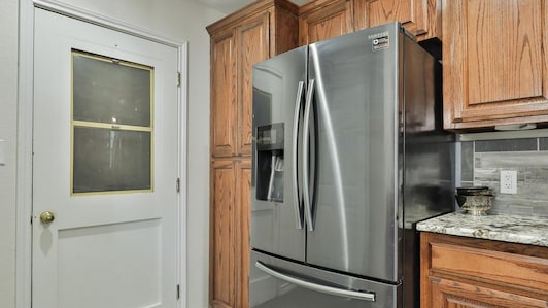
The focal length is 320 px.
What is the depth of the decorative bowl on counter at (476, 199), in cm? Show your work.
Edge pixels: (455, 197), (493, 197)
True size: about 19.8 cm
Size in the image = 493 - 455 = 38 px
Distance from the camera = focal length * true size / size in the image = 320 * 19.8 / 38 = 166.7 cm
